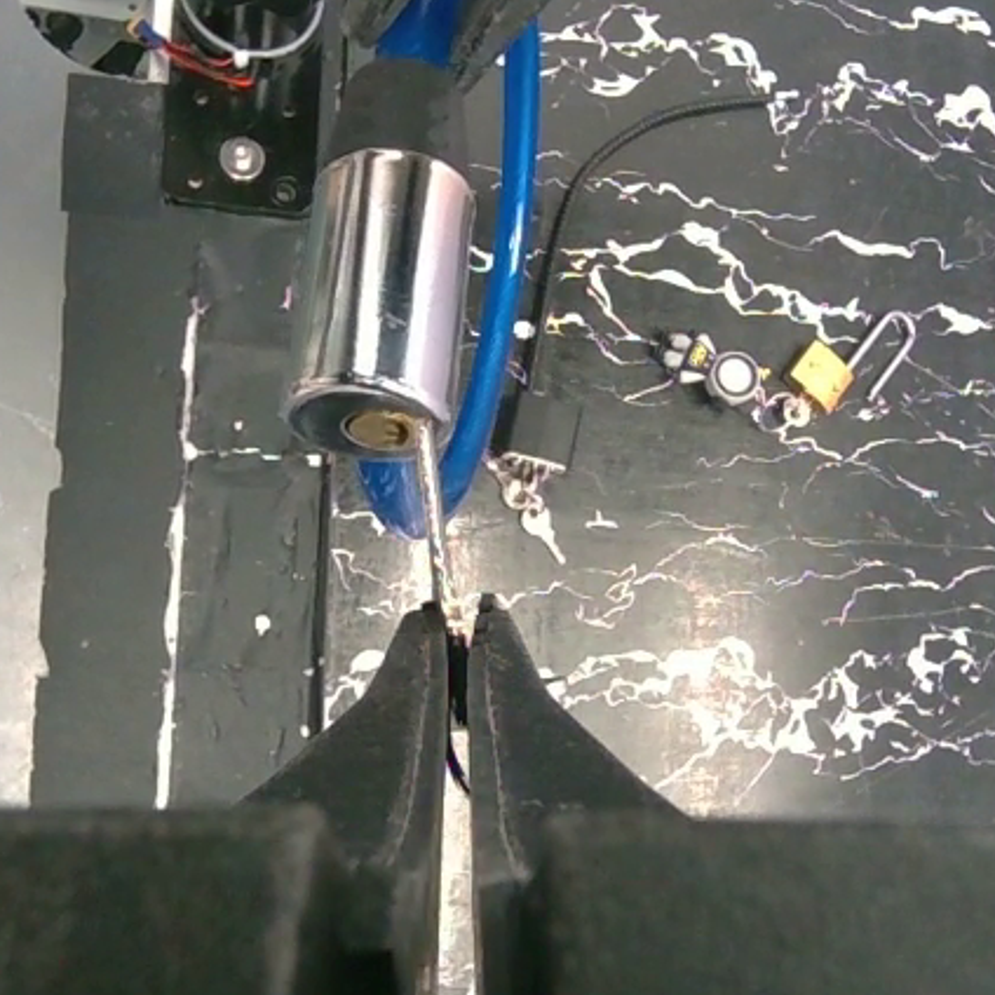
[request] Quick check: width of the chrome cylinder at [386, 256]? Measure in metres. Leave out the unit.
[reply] 0.024
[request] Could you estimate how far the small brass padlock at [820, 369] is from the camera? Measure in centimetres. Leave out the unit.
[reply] 52.8
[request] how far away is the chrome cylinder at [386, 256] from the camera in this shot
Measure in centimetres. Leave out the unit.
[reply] 14.0
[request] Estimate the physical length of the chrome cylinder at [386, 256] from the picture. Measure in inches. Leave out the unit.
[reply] 1.7
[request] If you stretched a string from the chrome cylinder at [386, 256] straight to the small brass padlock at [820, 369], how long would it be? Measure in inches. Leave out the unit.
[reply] 17.1
